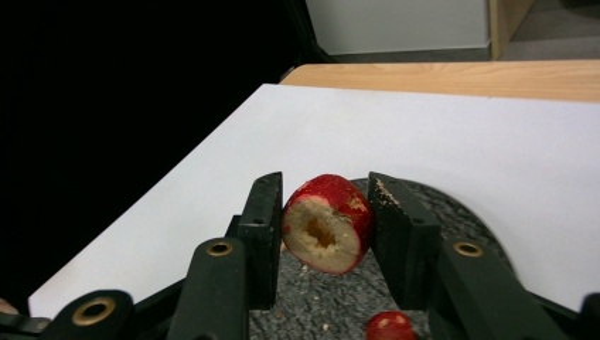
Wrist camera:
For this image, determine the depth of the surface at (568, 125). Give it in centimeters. 25.5 cm
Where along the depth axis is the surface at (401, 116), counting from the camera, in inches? 14.0 in
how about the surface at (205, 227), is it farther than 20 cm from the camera yep
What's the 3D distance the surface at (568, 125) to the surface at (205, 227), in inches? 14.8 in
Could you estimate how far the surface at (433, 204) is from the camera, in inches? 9.5 in
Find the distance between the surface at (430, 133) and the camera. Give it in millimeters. 318 mm
